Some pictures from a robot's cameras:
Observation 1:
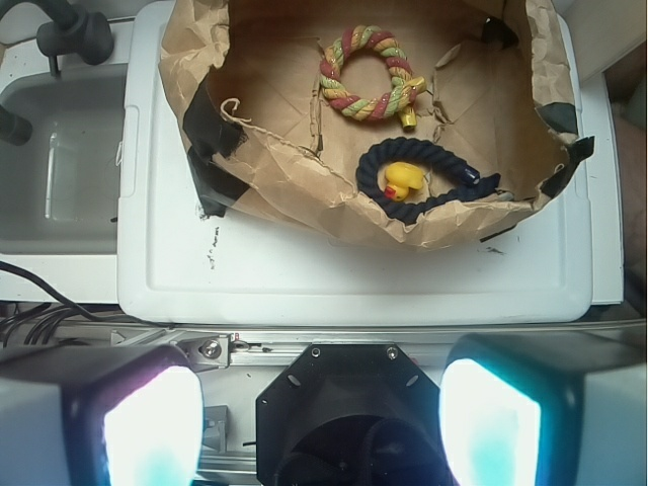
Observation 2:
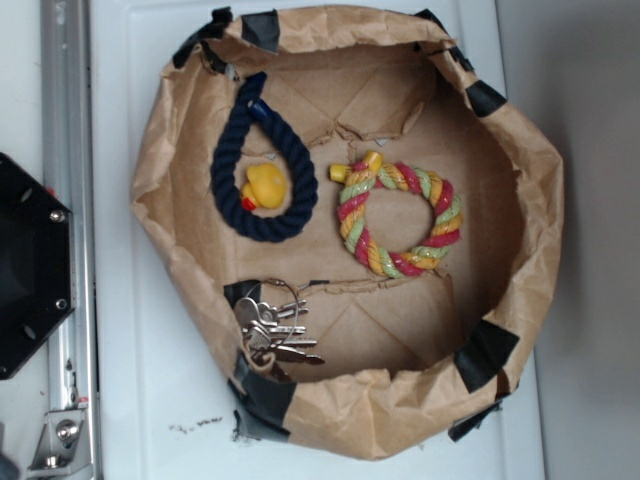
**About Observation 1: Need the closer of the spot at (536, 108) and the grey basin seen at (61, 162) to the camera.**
spot at (536, 108)

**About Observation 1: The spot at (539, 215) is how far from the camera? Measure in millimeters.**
277

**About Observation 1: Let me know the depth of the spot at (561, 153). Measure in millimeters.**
174

